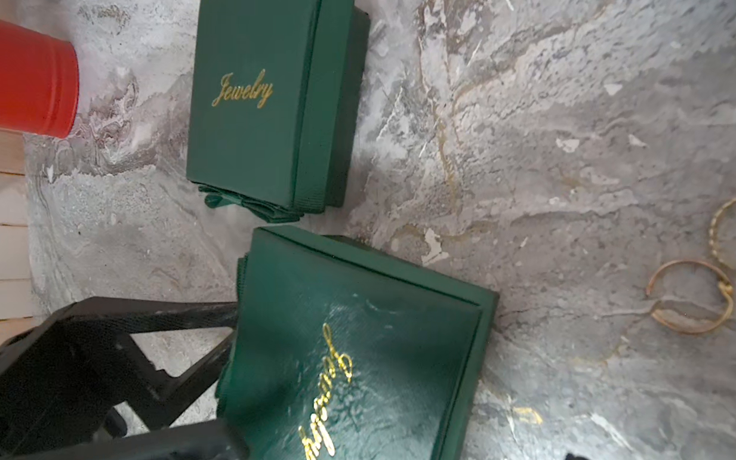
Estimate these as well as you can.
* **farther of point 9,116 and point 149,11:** Point 9,116
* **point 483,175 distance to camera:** 15cm
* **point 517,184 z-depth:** 14cm
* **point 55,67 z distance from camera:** 41cm
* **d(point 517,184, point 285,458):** 12cm
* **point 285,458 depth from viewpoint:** 14cm
